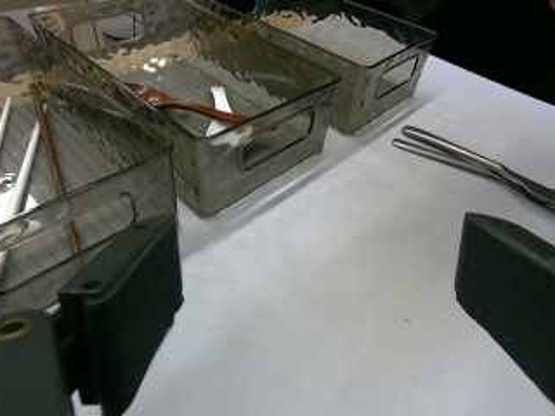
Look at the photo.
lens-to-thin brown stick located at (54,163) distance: 316 mm
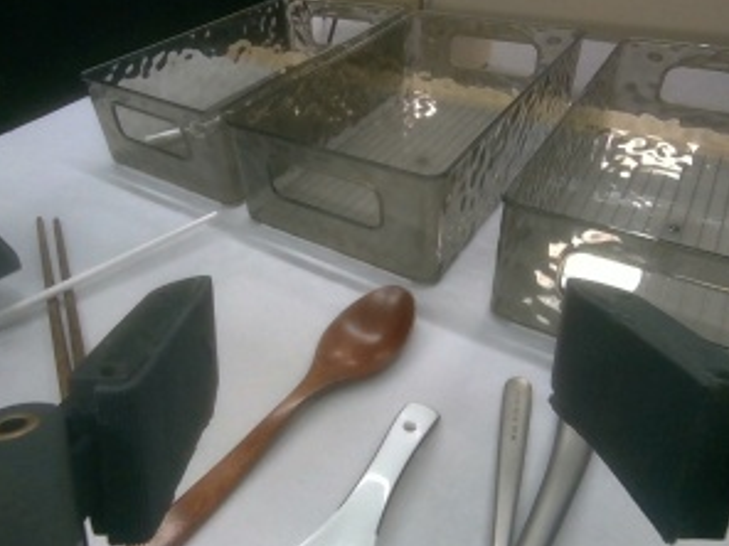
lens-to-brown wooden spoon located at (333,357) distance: 269 mm
